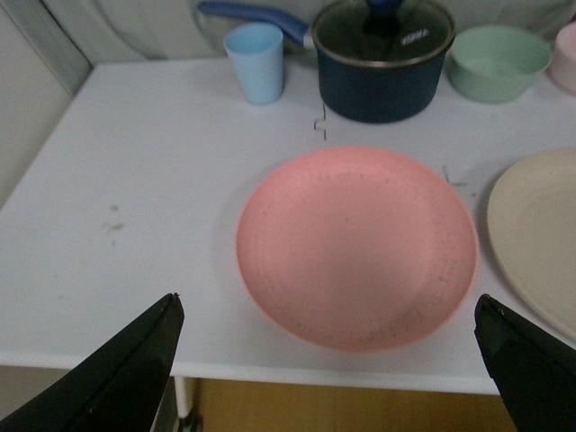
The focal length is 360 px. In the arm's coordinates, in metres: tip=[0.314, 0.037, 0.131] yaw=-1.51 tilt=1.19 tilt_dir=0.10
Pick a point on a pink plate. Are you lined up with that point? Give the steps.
Pink plate: at (355, 245)
Spot straight below the gripper: (322, 427)
Gap right in the picture: about 0.042 m
Gap up in the picture: about 0.162 m
Picture right, in the arm's axes = (cos(yaw), sin(yaw)) = (cos(-1.51), sin(-1.51)) = (0.061, -0.998)
Picture up, in the arm's axes = (-sin(yaw), cos(yaw)) = (0.998, 0.061)
Move = gap right * picture right + gap up * picture up = 0.042 * (0.061, -0.998) + 0.162 * (0.998, 0.061) = (0.164, -0.032) m
Goal = tip + move = (0.314, 0.037) + (0.164, -0.032) = (0.478, 0.005) m
Length of the move = sqrt(0.164^2 + (-0.032)^2) = 0.167 m
Lined up (within 0.02 m)? 0.167 >= 0.02, so no
